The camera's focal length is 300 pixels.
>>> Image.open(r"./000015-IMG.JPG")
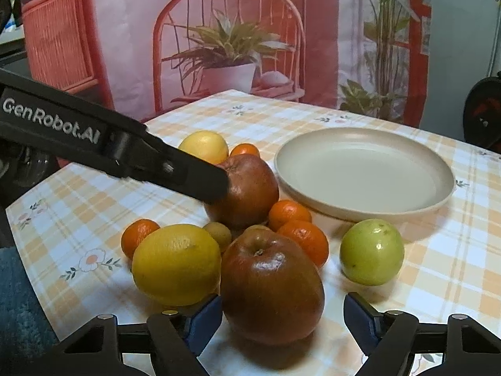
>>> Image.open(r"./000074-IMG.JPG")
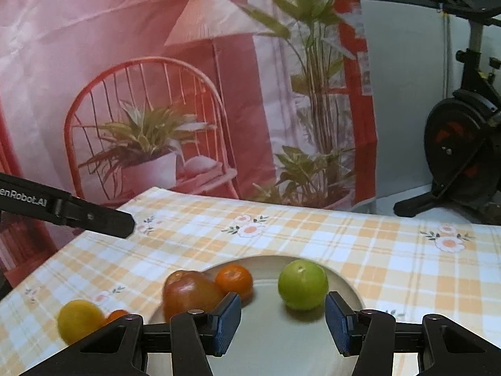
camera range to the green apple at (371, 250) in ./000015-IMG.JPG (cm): 18.5
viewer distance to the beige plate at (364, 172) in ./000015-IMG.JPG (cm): 32.4
